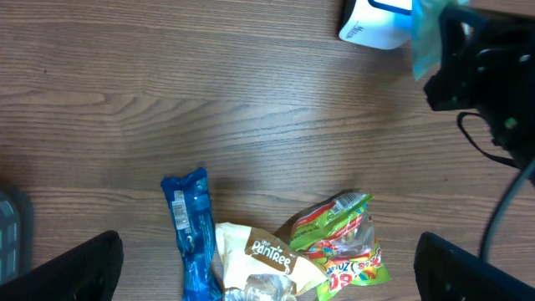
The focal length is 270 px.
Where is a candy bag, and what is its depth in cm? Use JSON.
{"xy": [333, 233], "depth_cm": 36.6}
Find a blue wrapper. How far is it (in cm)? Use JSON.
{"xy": [185, 189], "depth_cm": 34.7}
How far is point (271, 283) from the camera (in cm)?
35.0
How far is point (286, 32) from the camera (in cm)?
37.3
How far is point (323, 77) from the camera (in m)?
0.38
